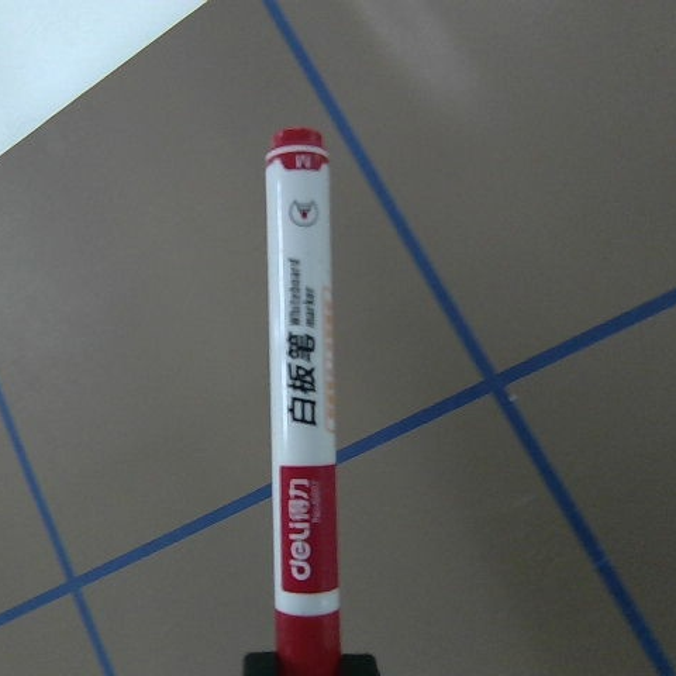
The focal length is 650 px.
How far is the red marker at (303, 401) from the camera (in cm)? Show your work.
Actual size ≈ 1.5 cm
Opposite edges: (271, 403), (335, 401)
Size in the image = √((335 - 271)² + (403 - 401)²) = 64 px
Depth = focal length × actual size / size in the image = 650 × 1.5 / 64 = 15.2 cm
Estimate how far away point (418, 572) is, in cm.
45.4
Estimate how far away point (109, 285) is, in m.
0.55
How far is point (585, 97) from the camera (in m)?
0.45
